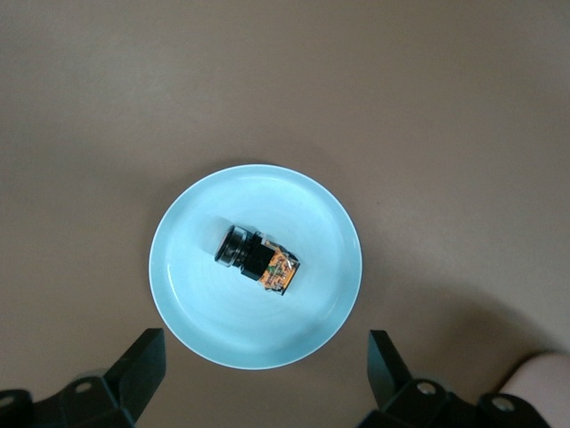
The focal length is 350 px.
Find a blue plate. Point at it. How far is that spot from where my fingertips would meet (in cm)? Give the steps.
Where the fingertips would meet: at (266, 348), depth ≈ 16.4 cm
Blue plate: at (238, 325), depth ≈ 32.5 cm
Ahead = object depth - fingertip depth = 32.5 - 16.4 = 16.1 cm
Right of the fingertips ≈ -3.6 cm
Down from the fingertips ≈ 3.9 cm
Distance = sqrt(ahead^2 + right^2 + down^2) = sqrt(16.1^2 + (-3.6)^2 + 3.9^2) = 17.0 cm
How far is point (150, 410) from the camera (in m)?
0.333
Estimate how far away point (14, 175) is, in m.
0.288
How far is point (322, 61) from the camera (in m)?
0.300
